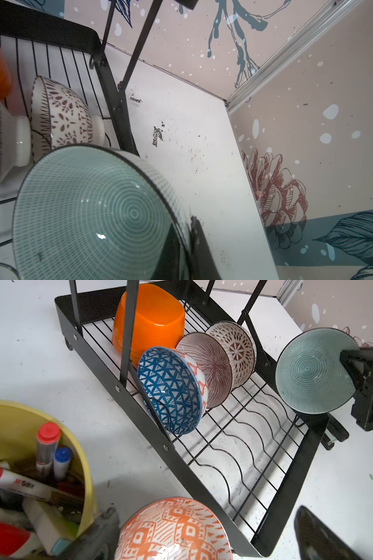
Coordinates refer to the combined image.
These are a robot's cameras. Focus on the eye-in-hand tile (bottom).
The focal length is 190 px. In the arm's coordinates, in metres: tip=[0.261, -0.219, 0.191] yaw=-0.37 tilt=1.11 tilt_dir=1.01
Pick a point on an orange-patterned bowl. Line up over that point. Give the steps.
Orange-patterned bowl: pixel (173, 544)
Spot straight below the gripper: (154, 535)
Error right in the image ≈ 0.022 m
Error up in the image ≈ -0.007 m
Image right, in the arm's axes = (cos(yaw), sin(yaw)) = (cos(-0.37), sin(-0.37)) = (0.932, -0.362)
Image up, in the arm's axes = (-sin(yaw), cos(yaw)) = (0.362, 0.932)
Move = error right * image right + error up * image up = 0.022 * (0.932, -0.362) + (-0.007) * (0.362, 0.932) = (0.018, -0.014) m
Target = tip + move = (0.261, -0.219) + (0.018, -0.014) = (0.279, -0.233) m
Distance to move = sqrt(0.018^2 + (-0.014)^2) = 0.023 m
Lined up before the move (within 0.02 m)? 0.023 >= 0.02, so no
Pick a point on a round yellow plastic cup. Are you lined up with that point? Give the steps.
Round yellow plastic cup: pixel (6, 409)
Spot straight below the gripper: (154, 535)
Error right in the image ≈ -0.109 m
Error up in the image ≈ 0.050 m
Image right, in the arm's axes = (cos(yaw), sin(yaw)) = (cos(-0.37), sin(-0.37)) = (0.932, -0.362)
Image up, in the arm's axes = (-sin(yaw), cos(yaw)) = (0.362, 0.932)
Move = error right * image right + error up * image up = -0.109 * (0.932, -0.362) + 0.050 * (0.362, 0.932) = (-0.083, 0.086) m
Target = tip + move = (0.261, -0.219) + (-0.083, 0.086) = (0.178, -0.133) m
Distance to move = sqrt((-0.083)^2 + 0.086^2) = 0.120 m
Lined up (within 0.02 m)? 0.120 >= 0.02, so no
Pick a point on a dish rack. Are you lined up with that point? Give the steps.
Dish rack: pixel (115, 389)
Spot straight below the gripper: (154, 535)
Error right in the image ≈ -0.076 m
Error up in the image ≈ 0.156 m
Image right, in the arm's axes = (cos(yaw), sin(yaw)) = (cos(-0.37), sin(-0.37)) = (0.932, -0.362)
Image up, in the arm's axes = (-sin(yaw), cos(yaw)) = (0.362, 0.932)
Move = error right * image right + error up * image up = -0.076 * (0.932, -0.362) + 0.156 * (0.362, 0.932) = (-0.014, 0.173) m
Target = tip + move = (0.261, -0.219) + (-0.014, 0.173) = (0.247, -0.046) m
Distance to move = sqrt((-0.014)^2 + 0.173^2) = 0.174 m
Lined up (within 0.02 m)? 0.174 >= 0.02, so no
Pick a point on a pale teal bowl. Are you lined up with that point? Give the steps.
Pale teal bowl: pixel (310, 370)
Spot straight below the gripper: (154, 535)
Error right in the image ≈ 0.181 m
Error up in the image ≈ 0.186 m
Image right, in the arm's axes = (cos(yaw), sin(yaw)) = (cos(-0.37), sin(-0.37)) = (0.932, -0.362)
Image up, in the arm's axes = (-sin(yaw), cos(yaw)) = (0.362, 0.932)
Move = error right * image right + error up * image up = 0.181 * (0.932, -0.362) + 0.186 * (0.362, 0.932) = (0.236, 0.108) m
Target = tip + move = (0.261, -0.219) + (0.236, 0.108) = (0.497, -0.111) m
Distance to move = sqrt(0.236^2 + 0.108^2) = 0.260 m
Lined up (within 0.02 m)? 0.260 >= 0.02, so no
